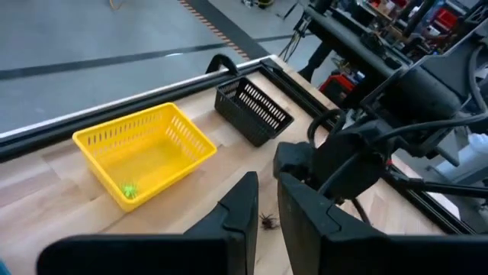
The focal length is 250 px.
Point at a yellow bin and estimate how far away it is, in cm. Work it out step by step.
Position in the image: (145, 148)
Endpoints: (126, 116), (170, 185)
Size in pixels = sqrt((170 - 126)^2 + (185 - 116)^2) = 82 px
Real size: about 11.3 cm
Depth = focal length * real size / size in pixels = 250 * 11.3 / 82 = 34.5 cm
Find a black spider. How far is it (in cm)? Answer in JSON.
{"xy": [270, 224], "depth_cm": 39.6}
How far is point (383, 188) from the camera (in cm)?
62.8
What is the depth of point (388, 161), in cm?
21.9
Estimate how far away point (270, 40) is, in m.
3.33
